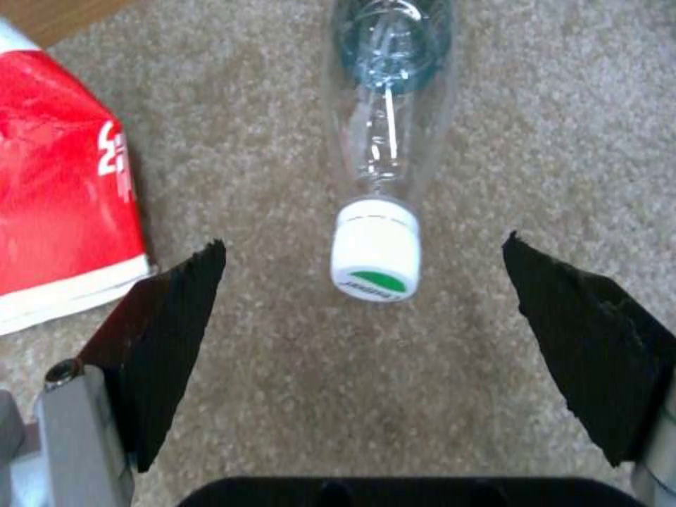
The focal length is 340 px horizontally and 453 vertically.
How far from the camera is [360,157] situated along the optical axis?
129mm

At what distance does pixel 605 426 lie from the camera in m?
0.080

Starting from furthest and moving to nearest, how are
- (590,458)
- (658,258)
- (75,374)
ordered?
(658,258) > (590,458) > (75,374)

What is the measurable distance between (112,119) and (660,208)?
10.15 inches

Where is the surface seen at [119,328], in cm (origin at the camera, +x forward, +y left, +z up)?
(7.9, 5.1, -1.2)

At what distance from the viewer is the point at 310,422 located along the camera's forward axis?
0.134 m

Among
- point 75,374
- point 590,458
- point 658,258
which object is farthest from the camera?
point 658,258

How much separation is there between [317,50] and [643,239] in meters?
0.182

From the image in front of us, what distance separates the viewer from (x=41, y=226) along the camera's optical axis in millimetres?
142

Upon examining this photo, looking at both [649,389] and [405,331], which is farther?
[405,331]

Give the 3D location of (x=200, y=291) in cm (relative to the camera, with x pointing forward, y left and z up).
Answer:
(10.6, 4.3, -0.8)

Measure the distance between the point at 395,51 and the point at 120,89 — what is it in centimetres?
16.4

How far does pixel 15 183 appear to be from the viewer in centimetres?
14.6

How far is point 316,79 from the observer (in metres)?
0.197

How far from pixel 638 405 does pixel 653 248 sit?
0.117 metres

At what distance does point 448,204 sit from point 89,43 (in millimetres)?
228

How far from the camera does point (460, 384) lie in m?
0.138

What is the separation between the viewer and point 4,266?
13.9 cm

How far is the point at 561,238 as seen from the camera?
0.517ft

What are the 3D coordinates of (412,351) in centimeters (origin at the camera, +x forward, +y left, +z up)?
(14.2, -3.1, -2.9)

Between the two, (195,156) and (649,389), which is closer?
(649,389)

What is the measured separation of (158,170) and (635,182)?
23.8 centimetres

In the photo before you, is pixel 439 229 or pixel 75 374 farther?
pixel 439 229
